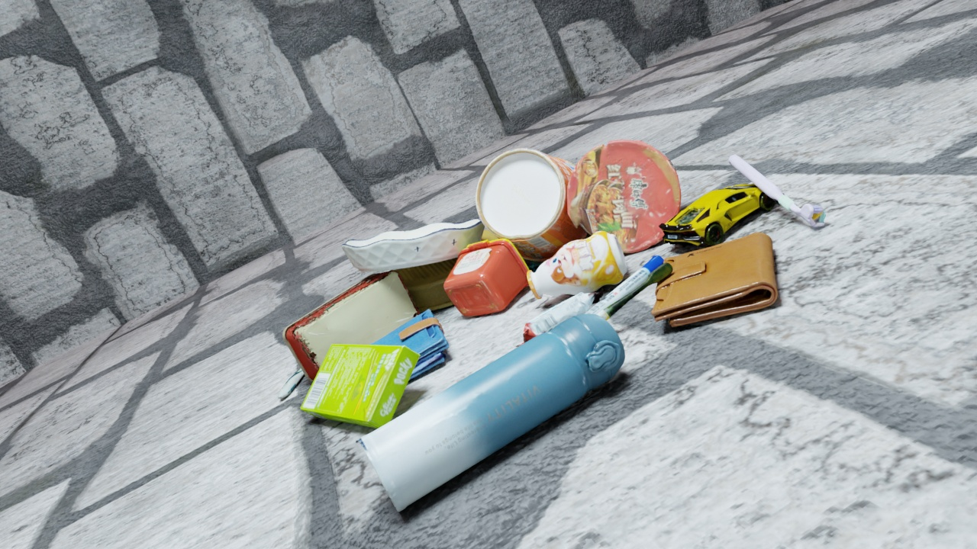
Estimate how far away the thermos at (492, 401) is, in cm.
55.8
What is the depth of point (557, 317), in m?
0.709
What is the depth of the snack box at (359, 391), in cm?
75.3
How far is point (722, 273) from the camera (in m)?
0.634
